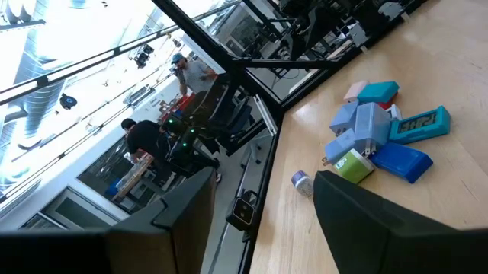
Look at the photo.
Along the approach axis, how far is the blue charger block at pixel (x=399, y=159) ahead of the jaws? 17.0 centimeters
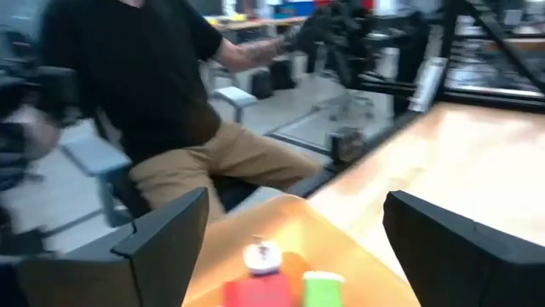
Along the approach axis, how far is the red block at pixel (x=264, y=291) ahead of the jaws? 7.6 centimeters
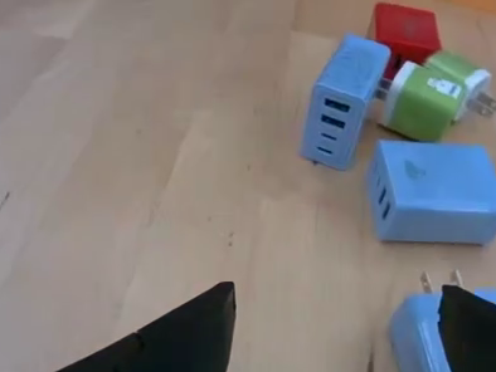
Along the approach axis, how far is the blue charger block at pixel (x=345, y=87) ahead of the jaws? 10.2 centimeters
